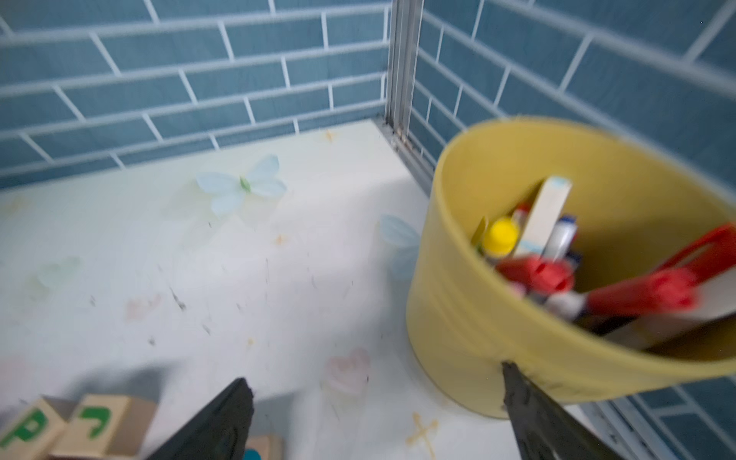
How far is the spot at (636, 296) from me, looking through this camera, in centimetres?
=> 8.9cm
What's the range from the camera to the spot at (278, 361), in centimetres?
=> 20.8cm
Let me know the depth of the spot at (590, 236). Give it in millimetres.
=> 151mm
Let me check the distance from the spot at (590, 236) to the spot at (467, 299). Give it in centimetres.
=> 11.4cm
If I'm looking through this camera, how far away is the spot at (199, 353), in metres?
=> 0.209m
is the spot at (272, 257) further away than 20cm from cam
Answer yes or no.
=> Yes
